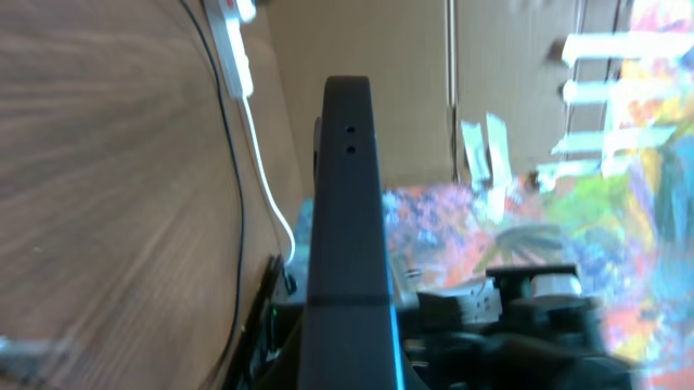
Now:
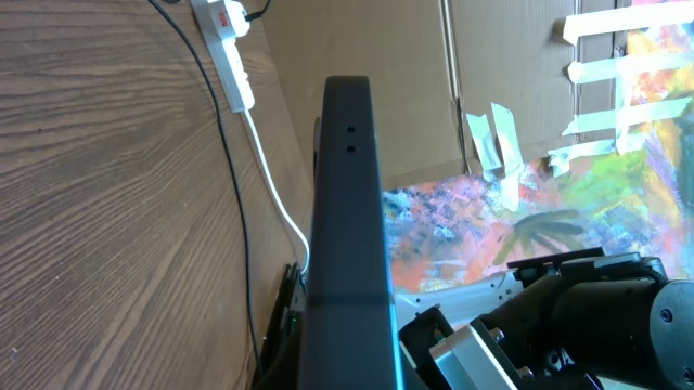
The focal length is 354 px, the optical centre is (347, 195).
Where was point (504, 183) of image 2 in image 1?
[491, 194]
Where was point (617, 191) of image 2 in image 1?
[598, 211]
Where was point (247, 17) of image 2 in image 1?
[254, 2]
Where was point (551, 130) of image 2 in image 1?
[541, 147]
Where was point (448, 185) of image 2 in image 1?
[436, 191]
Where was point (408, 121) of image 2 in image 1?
[403, 124]
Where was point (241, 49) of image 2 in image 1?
[244, 34]
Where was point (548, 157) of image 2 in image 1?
[535, 173]
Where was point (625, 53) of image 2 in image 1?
[618, 79]
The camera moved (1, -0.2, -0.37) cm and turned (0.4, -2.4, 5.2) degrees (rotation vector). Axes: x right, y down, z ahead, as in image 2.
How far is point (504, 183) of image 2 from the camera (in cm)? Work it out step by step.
Same point in image 1: (491, 194)
Lens distortion: small
Without the rotation = (491, 194) rotated by (-0.4, 2.4, -5.2) degrees = (508, 183)
Shift in x = 508 - 504 = 4 px, too small to triangulate
Depth ≈ 104.8 cm
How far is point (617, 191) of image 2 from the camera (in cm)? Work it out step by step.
Same point in image 1: (598, 211)
Lens distortion: small
Without the rotation = (598, 211) rotated by (-0.4, 2.4, -5.2) degrees = (622, 190)
Shift in x = 622 - 617 = 5 px, too small to triangulate
Depth ≈ 106.1 cm
